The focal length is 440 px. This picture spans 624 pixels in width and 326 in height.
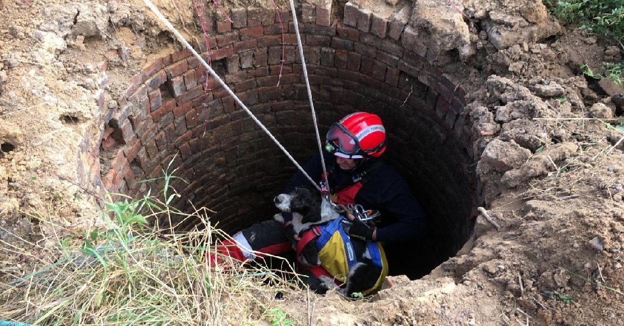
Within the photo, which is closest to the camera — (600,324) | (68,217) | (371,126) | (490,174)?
(600,324)

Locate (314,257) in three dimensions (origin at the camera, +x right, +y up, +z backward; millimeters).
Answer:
(16, -697, -3270)

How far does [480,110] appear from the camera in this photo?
268cm

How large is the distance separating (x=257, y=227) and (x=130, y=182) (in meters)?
1.05

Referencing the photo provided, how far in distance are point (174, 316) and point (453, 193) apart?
2475 mm

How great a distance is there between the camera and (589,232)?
69.0 inches

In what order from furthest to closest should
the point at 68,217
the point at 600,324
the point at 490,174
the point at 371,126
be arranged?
the point at 371,126, the point at 490,174, the point at 68,217, the point at 600,324

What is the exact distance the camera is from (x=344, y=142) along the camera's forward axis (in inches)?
130

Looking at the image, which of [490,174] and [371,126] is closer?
[490,174]

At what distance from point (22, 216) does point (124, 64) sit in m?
1.31

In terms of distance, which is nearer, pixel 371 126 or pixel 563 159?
pixel 563 159

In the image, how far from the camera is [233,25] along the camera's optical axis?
3.32m

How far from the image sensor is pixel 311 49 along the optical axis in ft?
11.9

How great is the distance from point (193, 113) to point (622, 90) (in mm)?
2895

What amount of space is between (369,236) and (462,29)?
5.09 ft

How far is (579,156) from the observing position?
2.16 metres

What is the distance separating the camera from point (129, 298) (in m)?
1.53

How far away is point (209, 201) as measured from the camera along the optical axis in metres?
4.12

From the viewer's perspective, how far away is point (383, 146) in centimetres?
344

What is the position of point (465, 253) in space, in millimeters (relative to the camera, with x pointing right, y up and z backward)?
(757, -447, -2191)

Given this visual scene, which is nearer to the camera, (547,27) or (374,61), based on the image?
(547,27)

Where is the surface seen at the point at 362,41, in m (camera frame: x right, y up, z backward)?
(0.39, 0.95, -3.43)

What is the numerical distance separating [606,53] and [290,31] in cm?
214
